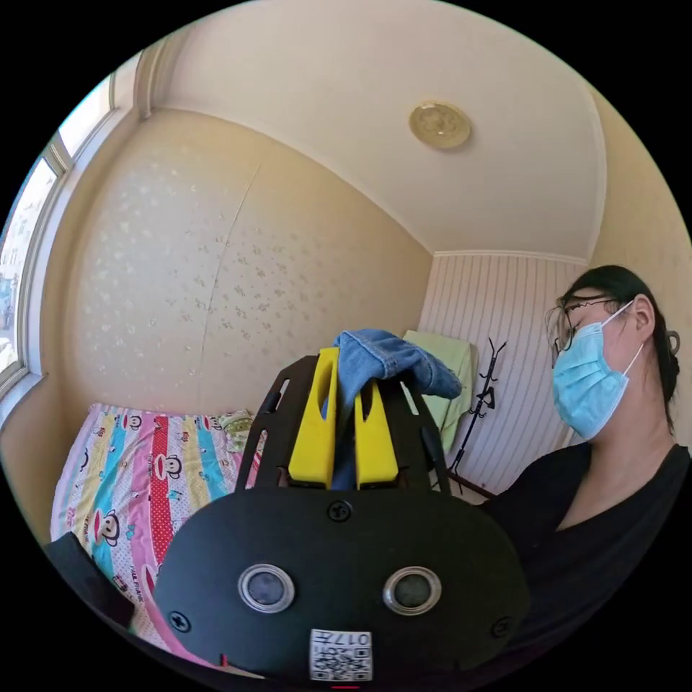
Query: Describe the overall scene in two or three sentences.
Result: A fisheye view shows a small bedroom with patterned beige wallpaper, a window on the left and a bed with a colorful cartoon monkey sheet. A person wearing glasses, a blue face mask and a black top is on the right, near a dark coat stand. In the foreground is a black gripper with yellow fingers and some blue denim fabric.
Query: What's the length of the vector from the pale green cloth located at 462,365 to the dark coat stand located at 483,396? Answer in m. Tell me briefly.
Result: Around 0.45 meters, point to point.
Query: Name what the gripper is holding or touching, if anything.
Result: Blue denim fabric
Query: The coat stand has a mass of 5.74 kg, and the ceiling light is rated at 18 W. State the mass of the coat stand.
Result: 5.74 kg
